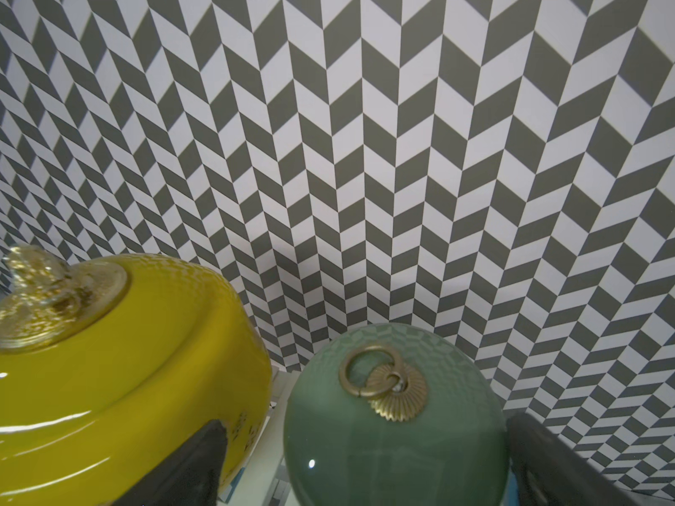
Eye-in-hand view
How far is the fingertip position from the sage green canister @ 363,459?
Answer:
approximately 1.6cm
